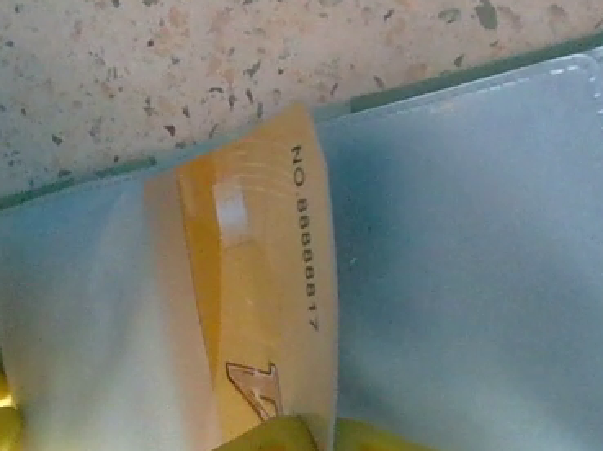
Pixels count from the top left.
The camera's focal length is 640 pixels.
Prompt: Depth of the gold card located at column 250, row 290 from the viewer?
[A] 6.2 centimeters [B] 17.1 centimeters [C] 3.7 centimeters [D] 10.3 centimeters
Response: D

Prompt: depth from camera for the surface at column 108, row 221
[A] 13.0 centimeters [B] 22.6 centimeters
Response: A

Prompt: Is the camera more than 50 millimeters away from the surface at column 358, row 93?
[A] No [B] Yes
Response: B

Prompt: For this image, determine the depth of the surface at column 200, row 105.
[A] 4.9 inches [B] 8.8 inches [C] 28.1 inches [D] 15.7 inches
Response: A

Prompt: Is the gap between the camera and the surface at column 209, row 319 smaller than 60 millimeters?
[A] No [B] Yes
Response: A

